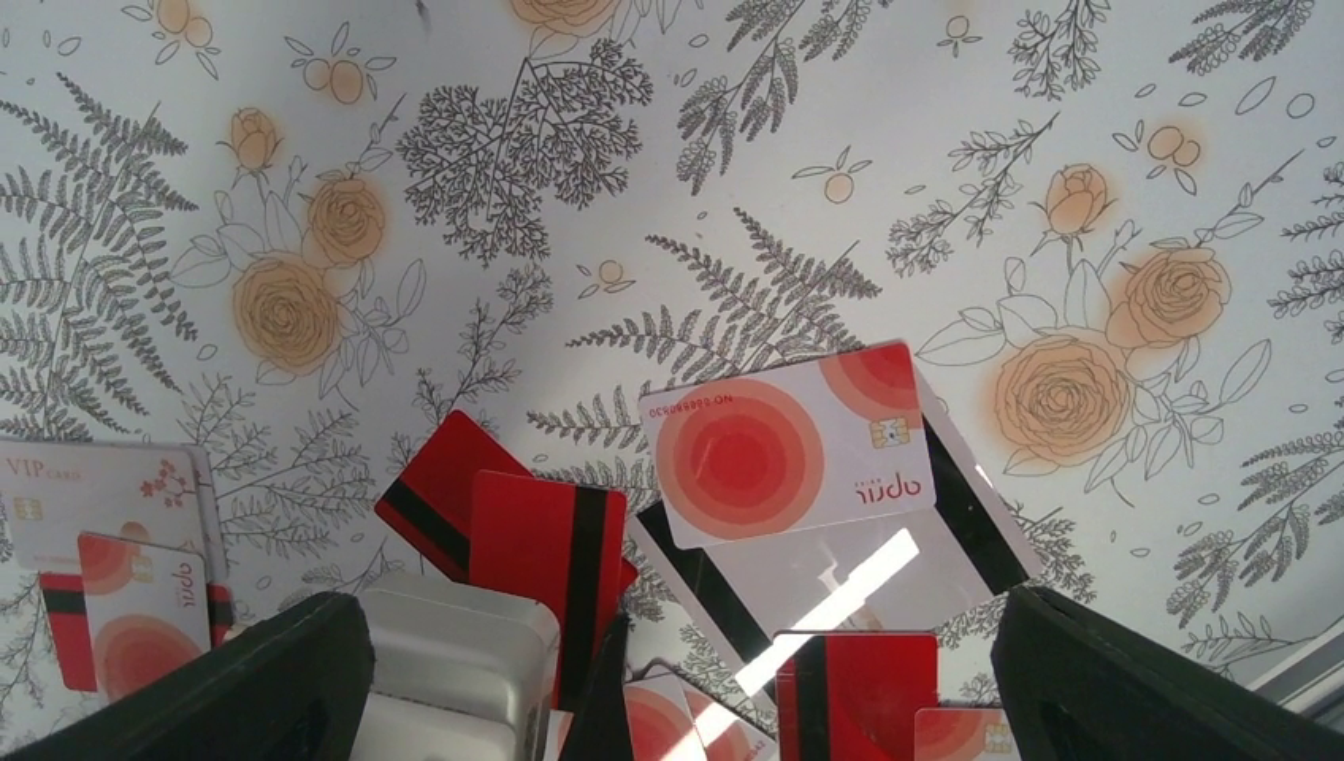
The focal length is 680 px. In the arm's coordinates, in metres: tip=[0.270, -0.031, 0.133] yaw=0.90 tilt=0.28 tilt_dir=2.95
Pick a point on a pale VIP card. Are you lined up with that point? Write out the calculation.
Pale VIP card: pixel (791, 447)
Spot straight below the gripper: (746, 417)
Gap right in the image ≈ 0.014 m
Gap up in the image ≈ -0.009 m
Image right, in the arm's axes = (cos(yaw), sin(yaw)) = (cos(0.90), sin(0.90)) = (0.622, 0.783)
Image up, in the arm's axes = (-sin(yaw), cos(yaw)) = (-0.783, 0.622)
Move = gap right × image right + gap up × image up = 0.014 × (0.622, 0.783) + (-0.009) × (-0.783, 0.622) = (0.016, 0.005) m
Goal = tip + move = (0.270, -0.031) + (0.016, 0.005) = (0.286, -0.026) m
Length of the move = √(0.016² + 0.005²) = 0.017 m
Lined up (within 0.02 m)? 0.017 < 0.02, so yes
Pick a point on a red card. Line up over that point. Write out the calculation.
Red card: pixel (856, 682)
Spot straight below the gripper: (746, 417)
Gap right in the image ≈ 0.038 m
Gap up in the image ≈ -0.093 m
Image right, in the arm's axes = (cos(yaw), sin(yaw)) = (cos(0.90), sin(0.90)) = (0.622, 0.783)
Image up, in the arm's axes = (-sin(yaw), cos(yaw)) = (-0.783, 0.622)
Move = gap right × image right + gap up × image up = 0.038 × (0.622, 0.783) + (-0.093) × (-0.783, 0.622) = (0.096, -0.028) m
Goal = tip + move = (0.270, -0.031) + (0.096, -0.028) = (0.366, -0.059) m
Length of the move = √(0.096² + (-0.028)²) = 0.100 m
Lined up to begin with (within 0.02 m)? 0.100 ≥ 0.02, so no
